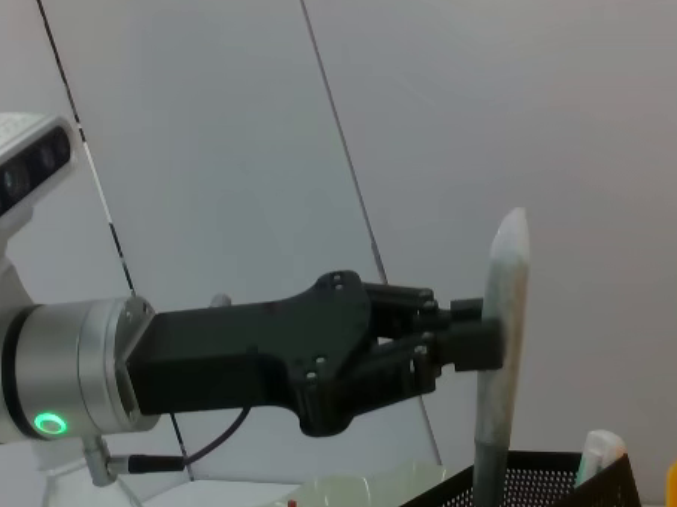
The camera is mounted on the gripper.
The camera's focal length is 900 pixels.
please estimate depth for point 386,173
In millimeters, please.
696
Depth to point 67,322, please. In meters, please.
0.364
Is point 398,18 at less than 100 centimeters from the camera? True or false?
true
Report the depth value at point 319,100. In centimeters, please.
73.0
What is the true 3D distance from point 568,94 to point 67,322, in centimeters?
35.1
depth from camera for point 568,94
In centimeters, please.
57.2
